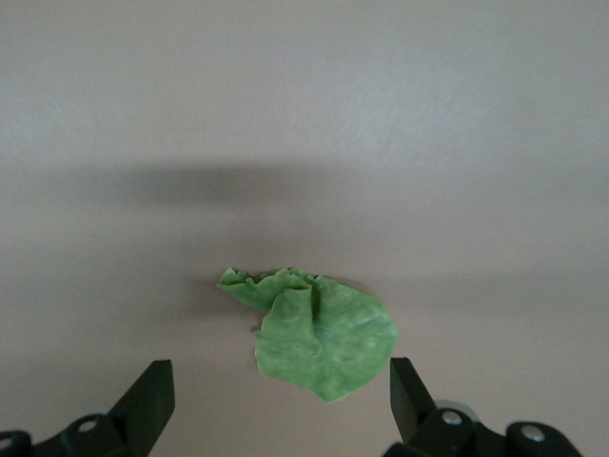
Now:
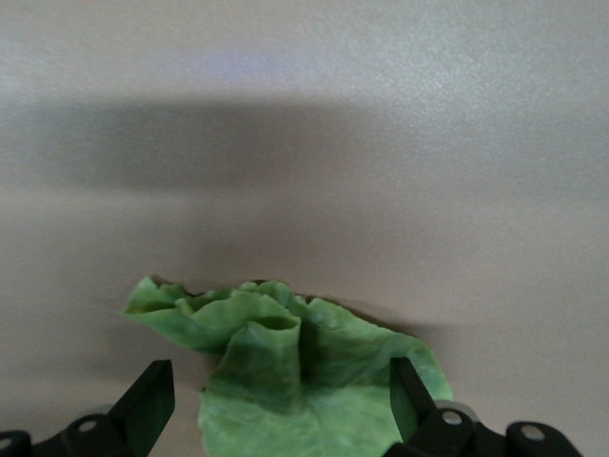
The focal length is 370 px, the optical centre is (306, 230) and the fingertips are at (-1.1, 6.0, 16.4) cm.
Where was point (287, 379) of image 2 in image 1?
[305, 321]
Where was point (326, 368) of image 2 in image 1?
[326, 315]
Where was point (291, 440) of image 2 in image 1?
[308, 358]
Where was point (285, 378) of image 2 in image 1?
[304, 320]
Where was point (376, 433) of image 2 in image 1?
[355, 353]
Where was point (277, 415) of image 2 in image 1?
[300, 343]
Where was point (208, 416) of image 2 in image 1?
[260, 348]
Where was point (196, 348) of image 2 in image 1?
[256, 306]
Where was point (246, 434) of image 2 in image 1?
[282, 357]
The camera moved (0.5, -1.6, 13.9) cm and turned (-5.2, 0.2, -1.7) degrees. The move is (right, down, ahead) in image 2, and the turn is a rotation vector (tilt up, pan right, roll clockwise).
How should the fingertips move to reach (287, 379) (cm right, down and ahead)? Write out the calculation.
Match in image 1: (305, 321)
Lens distortion: small
Corrected for the turn = (305, 321) rotated by (5.2, -0.2, 1.7) degrees = (302, 286)
Shift in y = 286 - 379 = -93 px
Pixels from centre = 286 - 230 = 56 px
Depth = (focal length × move down - pixels from centre × move ahead) / shift = (370 × (-1.6) - 56 × 13.9) / (-93) = (-592 - 778.4) / (-93) = -1370.4 / (-93) = 14.7 cm
Right of the camera = (x - centre x) × depth / focal length = (287 - 306) × 14.7 / 370 = -0.8 cm
Down from the camera = (y - centre y) × depth / focal length = (379 - 230) × 14.7 / 370 = 5.9 cm
Offset = (right, down, depth) - fingertips = (-0.8, 5.9, 14.7) - (-1.1, 6.0, 16.4) = (0.3, -0.1, -1.7) cm
Between the fingers? yes
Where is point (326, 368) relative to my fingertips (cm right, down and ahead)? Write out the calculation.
Match in image 1: (326, 315)
Lens distortion: small
Corrected for the turn = (326, 315) rotated by (5.2, -0.2, 1.7) degrees = (322, 281)
Shift in y = 281 - 368 = -87 px
Pixels from centre = 281 - 230 = 51 px
Depth = (focal length × move down - pixels from centre × move ahead) / shift = (370 × (-1.6) - 51 × 13.9) / (-87) = (-592 - 708.9) / (-87) = -1300.9 / (-87) = 15.0 cm
Right of the camera = (x - centre x) × depth / focal length = (326 - 306) × 15.0 / 370 = 0.8 cm
Down from the camera = (y - centre y) × depth / focal length = (368 - 230) × 15.0 / 370 = 5.6 cm
Offset = (right, down, depth) - fingertips = (0.8, 5.6, 15.0) - (-1.1, 6.0, 16.4) = (1.9, -0.4, -1.4) cm
Between the fingers? yes
